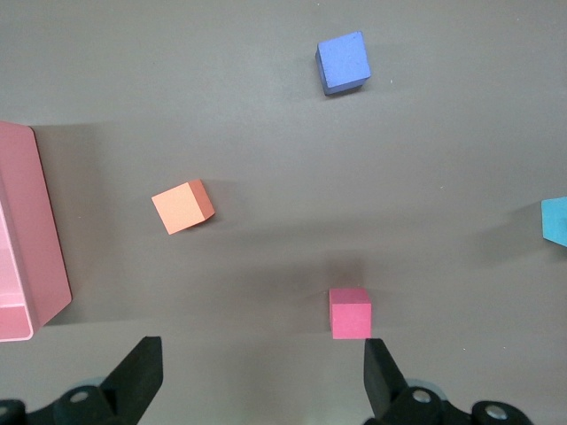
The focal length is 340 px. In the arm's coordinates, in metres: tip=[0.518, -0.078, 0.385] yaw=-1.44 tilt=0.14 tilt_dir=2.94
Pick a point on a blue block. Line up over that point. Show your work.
Blue block: pixel (341, 57)
Spot straight below the gripper: (290, 201)
Error right in the image: about 0.072 m
Error up in the image: about 0.200 m
Image right, in the arm's axes = (cos(yaw), sin(yaw)) = (cos(-1.44), sin(-1.44)) = (0.130, -0.991)
Image up, in the arm's axes = (-sin(yaw), cos(yaw)) = (0.991, 0.130)
Move = error right * image right + error up * image up = 0.072 * (0.130, -0.991) + 0.200 * (0.991, 0.130) = (0.208, -0.045) m
Goal = tip + move = (0.518, -0.078) + (0.208, -0.045) = (0.726, -0.123) m
Length of the move = sqrt(0.208^2 + (-0.045)^2) = 0.213 m
Lined up to begin with (within 0.02 m)? 0.213 >= 0.02, so no
